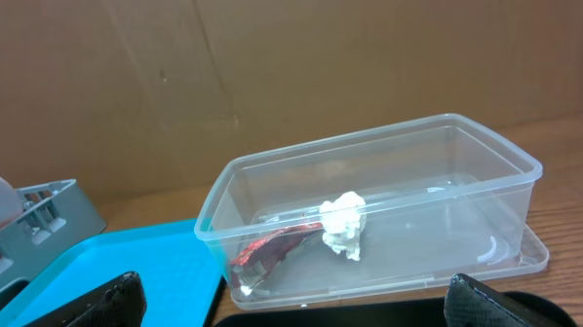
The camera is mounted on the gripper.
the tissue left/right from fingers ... right 42 millimeters
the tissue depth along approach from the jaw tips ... 163 millimeters
